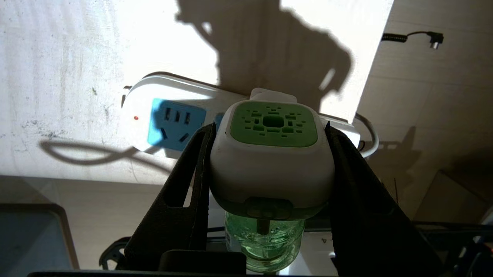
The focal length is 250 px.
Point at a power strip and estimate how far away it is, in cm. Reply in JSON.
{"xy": [171, 105], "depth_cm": 17.6}
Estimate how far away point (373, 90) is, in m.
1.028
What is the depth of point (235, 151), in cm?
10.2
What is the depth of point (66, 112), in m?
0.188
